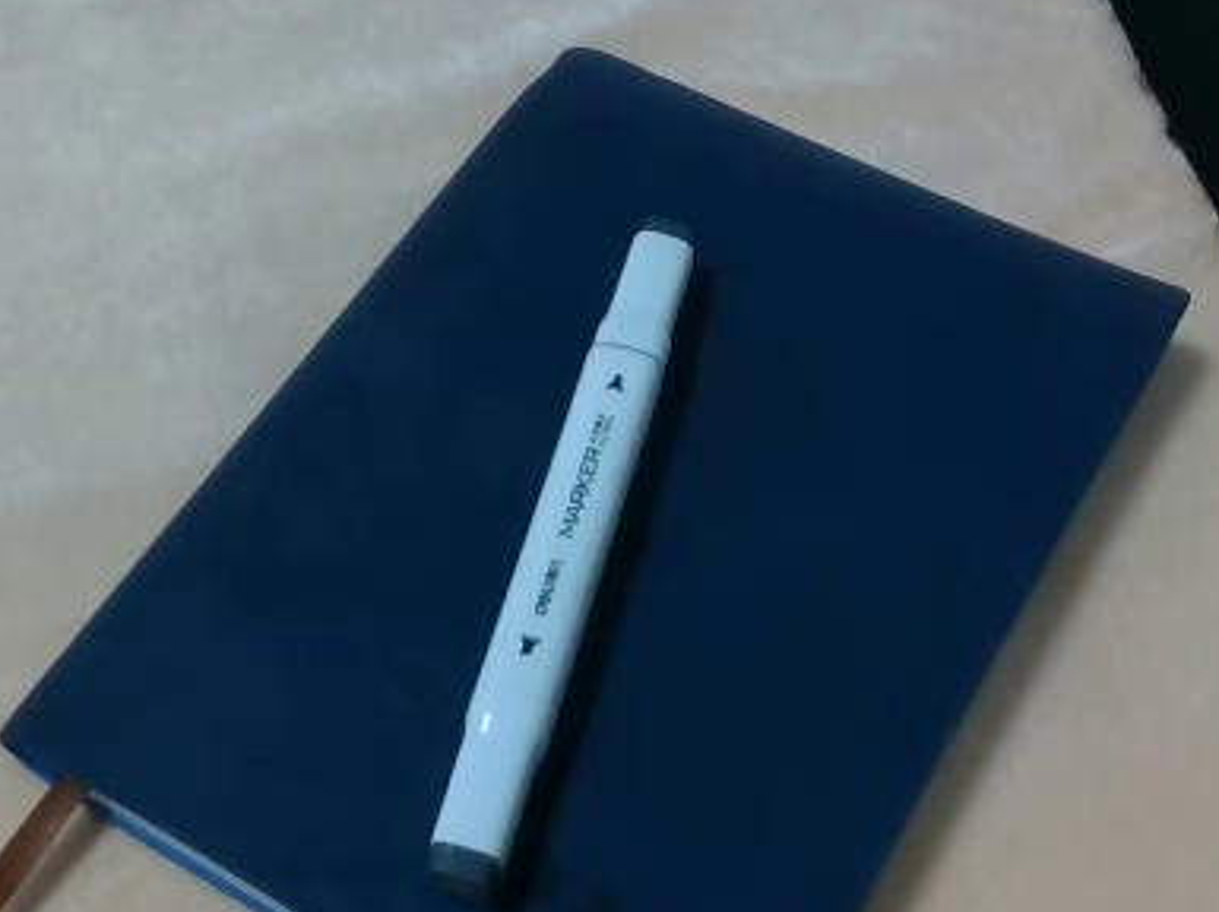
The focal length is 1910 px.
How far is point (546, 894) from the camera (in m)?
0.341
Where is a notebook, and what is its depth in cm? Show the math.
Pixel: (862, 555)
Opposite edges: (220, 462), (901, 828)
Apparent size = √((901 - 220)² + (828 - 462)²) = 773 px
Physical size ≈ 15.0 cm
Depth = focal length × physical size / apparent size = 1910 × 15.0 / 773 = 37.1 cm
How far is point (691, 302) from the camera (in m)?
0.407
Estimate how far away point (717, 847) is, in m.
0.346
